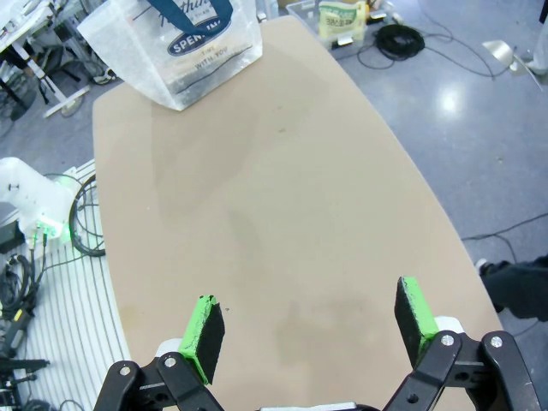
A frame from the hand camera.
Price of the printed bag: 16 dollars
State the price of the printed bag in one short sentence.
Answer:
The printed bag costs 16 dollars.
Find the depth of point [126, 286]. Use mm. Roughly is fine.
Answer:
It's roughly 507 mm from the lens.
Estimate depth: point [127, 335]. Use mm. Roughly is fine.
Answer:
Its depth is about 474 mm.
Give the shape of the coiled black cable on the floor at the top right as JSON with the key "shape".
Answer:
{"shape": "ring"}
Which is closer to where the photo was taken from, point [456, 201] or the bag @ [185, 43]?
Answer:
The bag @ [185, 43], by the look of it.
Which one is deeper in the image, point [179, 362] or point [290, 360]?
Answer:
Point [290, 360] is further.
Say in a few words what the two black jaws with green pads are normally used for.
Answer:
Gripping and picking up objects
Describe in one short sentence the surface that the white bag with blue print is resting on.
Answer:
It is resting on a plain tan tabletop.
